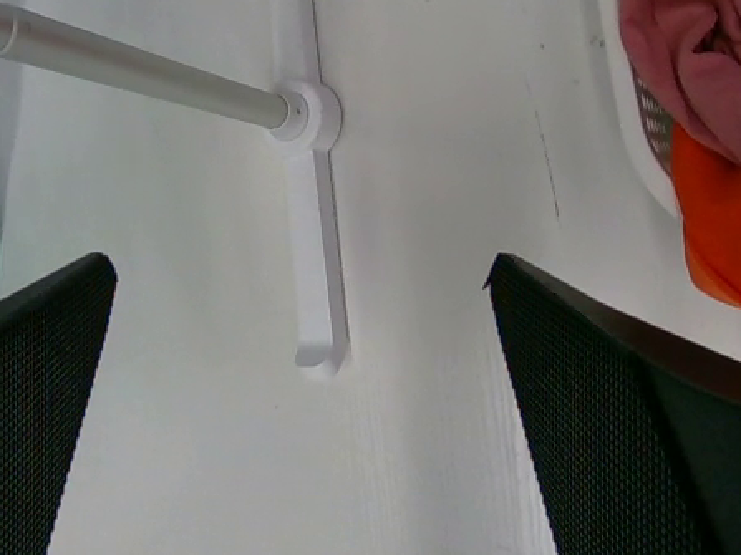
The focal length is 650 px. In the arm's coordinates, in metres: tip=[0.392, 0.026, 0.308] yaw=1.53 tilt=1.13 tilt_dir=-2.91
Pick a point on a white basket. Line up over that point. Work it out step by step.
White basket: at (645, 126)
Where the gripper would land: (546, 275)
Gap right in the picture ≈ 0.065 m
Gap up in the picture ≈ 0.067 m
Picture right, in the arm's axes = (cos(yaw), sin(yaw)) = (cos(1.53), sin(1.53)) = (0.041, 0.999)
Picture up, in the arm's axes = (-sin(yaw), cos(yaw)) = (-0.999, 0.041)
Move = gap right · picture right + gap up · picture up = 0.065 · (0.041, 0.999) + 0.067 · (-0.999, 0.041) = (-0.064, 0.068) m
Goal = tip + move = (0.392, 0.026) + (-0.064, 0.068) = (0.328, 0.094) m
Length of the move = √((-0.064)² + 0.068²) = 0.093 m
Lined up already (within 0.02 m)? 0.093 ≥ 0.02, so no
